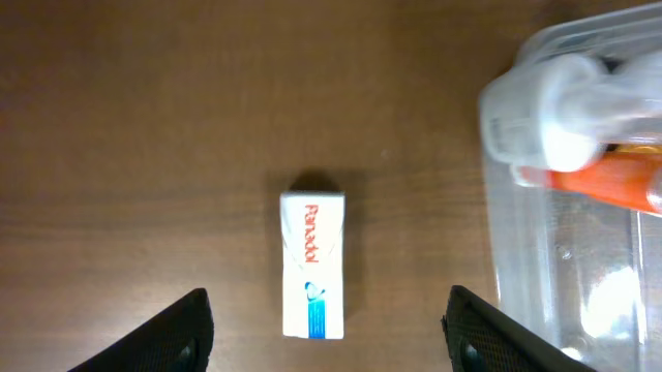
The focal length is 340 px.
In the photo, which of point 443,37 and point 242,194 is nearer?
point 443,37

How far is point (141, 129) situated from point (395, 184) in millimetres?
231

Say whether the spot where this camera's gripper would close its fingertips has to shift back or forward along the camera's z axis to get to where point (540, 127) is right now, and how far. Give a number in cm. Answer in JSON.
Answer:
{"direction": "forward", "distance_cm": 8.0}

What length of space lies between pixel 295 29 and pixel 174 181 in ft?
0.559

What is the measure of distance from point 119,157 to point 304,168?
171mm

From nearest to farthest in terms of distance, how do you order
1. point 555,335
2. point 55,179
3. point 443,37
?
point 443,37, point 555,335, point 55,179

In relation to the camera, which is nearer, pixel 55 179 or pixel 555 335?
pixel 555 335

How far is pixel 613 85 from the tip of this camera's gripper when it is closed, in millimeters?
165

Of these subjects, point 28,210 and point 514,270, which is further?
point 28,210

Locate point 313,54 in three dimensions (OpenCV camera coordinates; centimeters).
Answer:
(-1.5, -11.1, 27.9)

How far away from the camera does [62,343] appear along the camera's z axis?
1.089ft

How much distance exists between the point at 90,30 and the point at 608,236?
18.83 inches

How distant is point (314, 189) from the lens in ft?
0.961

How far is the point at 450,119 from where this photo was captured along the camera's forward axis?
0.276 m

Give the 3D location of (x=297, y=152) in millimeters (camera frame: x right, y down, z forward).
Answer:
(-30, -30, 290)

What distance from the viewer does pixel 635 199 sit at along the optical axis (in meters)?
0.174

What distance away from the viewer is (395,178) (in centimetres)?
28.6

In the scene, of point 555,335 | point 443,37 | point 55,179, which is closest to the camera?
point 443,37

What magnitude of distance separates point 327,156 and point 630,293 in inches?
11.11

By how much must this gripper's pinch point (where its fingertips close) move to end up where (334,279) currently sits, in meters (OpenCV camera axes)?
(0.003, 0.041, 0.176)

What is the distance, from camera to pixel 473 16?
10.45 inches

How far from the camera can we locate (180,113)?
29.4 centimetres

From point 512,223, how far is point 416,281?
0.095 m

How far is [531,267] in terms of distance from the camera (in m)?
0.285

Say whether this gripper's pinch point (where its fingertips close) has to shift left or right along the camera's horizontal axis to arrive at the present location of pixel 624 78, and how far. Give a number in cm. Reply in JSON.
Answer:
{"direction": "right", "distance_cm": 13.4}

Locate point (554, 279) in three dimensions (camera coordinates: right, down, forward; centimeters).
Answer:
(19.1, 7.9, 28.5)

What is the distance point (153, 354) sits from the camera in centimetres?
6.5
